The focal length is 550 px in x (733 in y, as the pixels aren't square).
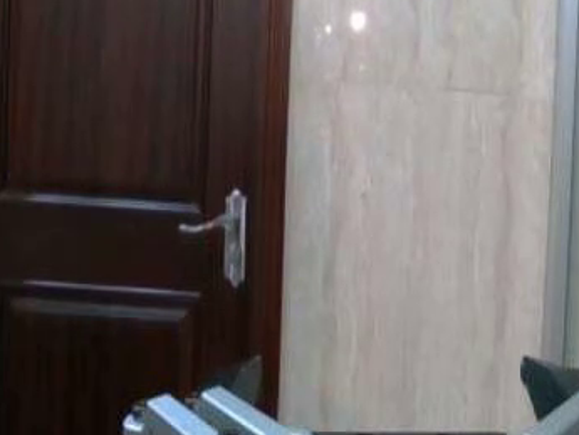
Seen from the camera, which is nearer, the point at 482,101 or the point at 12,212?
the point at 482,101

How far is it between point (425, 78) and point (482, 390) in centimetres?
46.1

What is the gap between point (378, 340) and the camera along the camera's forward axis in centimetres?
103.0

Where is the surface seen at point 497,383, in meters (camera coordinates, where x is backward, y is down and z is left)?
(-1.003, 0.239, -0.400)

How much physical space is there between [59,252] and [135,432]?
3.724 feet

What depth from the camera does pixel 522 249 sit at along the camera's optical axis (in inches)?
38.91

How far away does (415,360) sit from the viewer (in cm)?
102.2

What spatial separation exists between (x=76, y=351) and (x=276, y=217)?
0.502m

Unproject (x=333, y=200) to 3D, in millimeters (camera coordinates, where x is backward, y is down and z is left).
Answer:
(-1031, -25, -86)

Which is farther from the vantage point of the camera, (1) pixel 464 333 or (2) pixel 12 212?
(2) pixel 12 212

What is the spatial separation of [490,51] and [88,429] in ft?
3.309

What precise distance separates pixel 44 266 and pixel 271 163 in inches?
20.81

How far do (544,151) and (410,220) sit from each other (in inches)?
10.85

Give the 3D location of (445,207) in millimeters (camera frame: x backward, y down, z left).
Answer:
(-1004, -14, -299)

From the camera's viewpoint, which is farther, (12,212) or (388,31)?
(12,212)

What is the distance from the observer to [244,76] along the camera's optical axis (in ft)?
3.744

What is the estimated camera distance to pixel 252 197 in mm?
1041

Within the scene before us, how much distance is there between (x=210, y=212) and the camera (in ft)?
3.812

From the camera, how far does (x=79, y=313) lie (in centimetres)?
120.6

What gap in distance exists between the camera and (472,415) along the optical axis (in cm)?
100.9

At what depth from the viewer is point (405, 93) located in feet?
3.301
